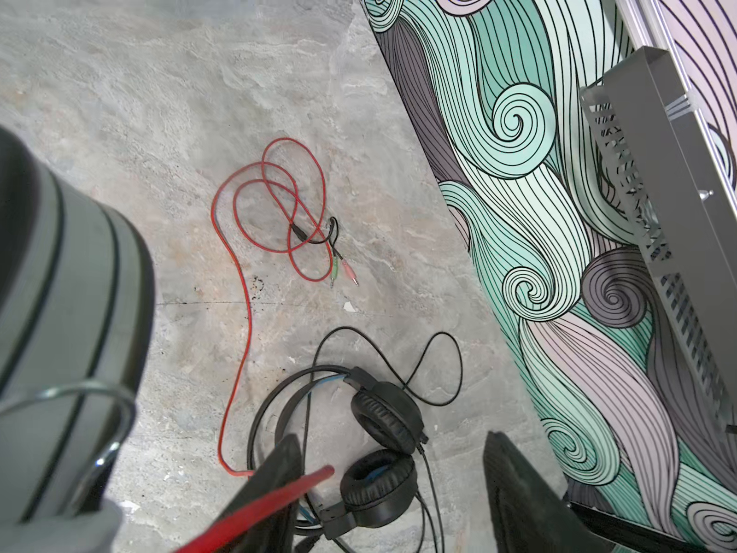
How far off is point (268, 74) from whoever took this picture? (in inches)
Approximately 20.5 inches.
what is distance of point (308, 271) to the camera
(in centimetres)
48.4 centimetres, roughly.
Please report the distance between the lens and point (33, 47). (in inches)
Around 15.2 inches.
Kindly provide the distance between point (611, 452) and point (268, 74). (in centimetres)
It's about 90.3 centimetres.
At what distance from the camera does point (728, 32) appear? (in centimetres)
30.9 centimetres or so.
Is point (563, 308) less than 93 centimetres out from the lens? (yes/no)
yes
